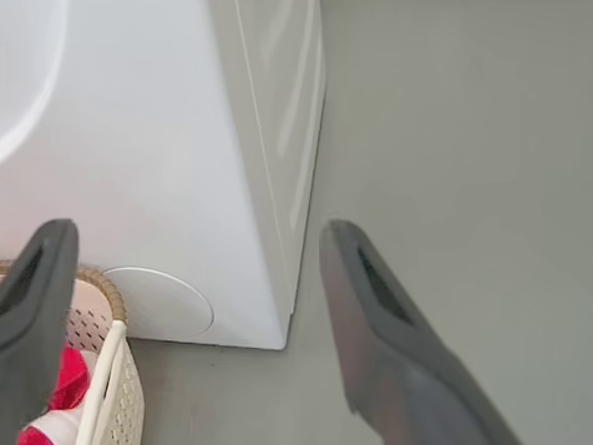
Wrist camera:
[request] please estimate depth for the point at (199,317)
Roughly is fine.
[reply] Roughly 53 cm from the viewpoint.
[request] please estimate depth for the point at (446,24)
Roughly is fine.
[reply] Roughly 88 cm from the viewpoint.
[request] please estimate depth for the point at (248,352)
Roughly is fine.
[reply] Roughly 57 cm from the viewpoint.
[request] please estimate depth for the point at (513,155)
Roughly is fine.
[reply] Roughly 69 cm from the viewpoint.
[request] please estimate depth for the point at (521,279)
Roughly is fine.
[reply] Roughly 59 cm from the viewpoint.
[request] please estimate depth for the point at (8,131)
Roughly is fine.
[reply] Roughly 40 cm from the viewpoint.
